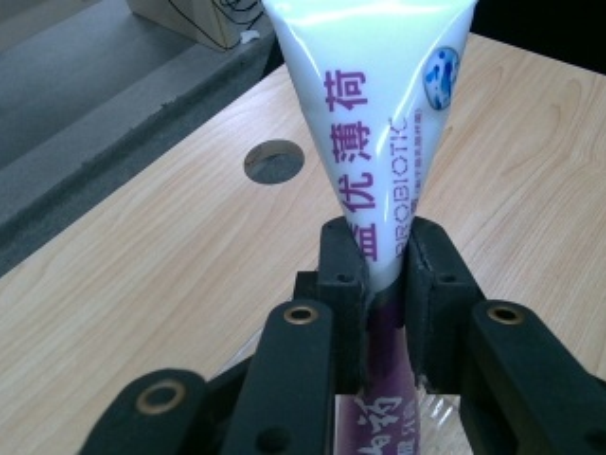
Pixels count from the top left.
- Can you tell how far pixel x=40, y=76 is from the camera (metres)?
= 1.551
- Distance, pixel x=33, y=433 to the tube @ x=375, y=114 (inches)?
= 10.5
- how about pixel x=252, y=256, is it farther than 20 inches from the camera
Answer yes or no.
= no
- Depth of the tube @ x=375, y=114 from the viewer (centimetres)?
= 7.6
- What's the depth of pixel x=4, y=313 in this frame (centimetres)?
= 28.7
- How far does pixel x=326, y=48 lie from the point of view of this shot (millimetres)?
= 73
